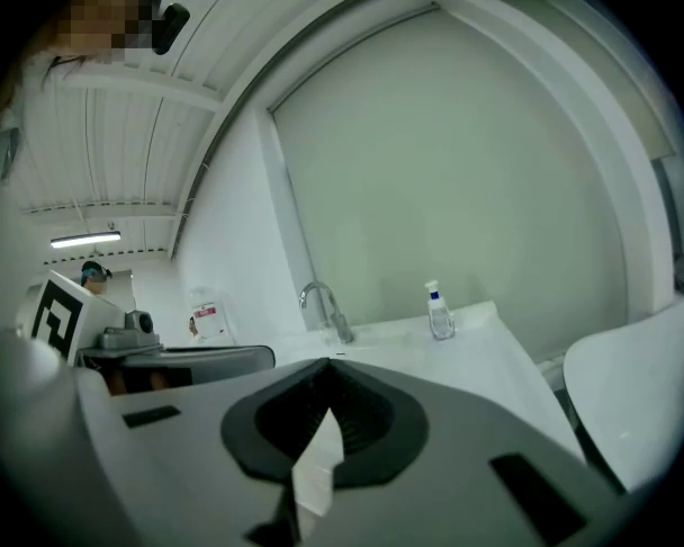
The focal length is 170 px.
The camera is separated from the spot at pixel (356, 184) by 741mm.
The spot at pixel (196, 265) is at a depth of 1715mm.
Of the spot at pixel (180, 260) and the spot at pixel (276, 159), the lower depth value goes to the spot at pixel (276, 159).
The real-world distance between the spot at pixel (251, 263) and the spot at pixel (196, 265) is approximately 1432mm.
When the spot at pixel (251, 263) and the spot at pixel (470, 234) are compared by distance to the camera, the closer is the spot at pixel (470, 234).
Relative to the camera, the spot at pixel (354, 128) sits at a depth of 704mm.
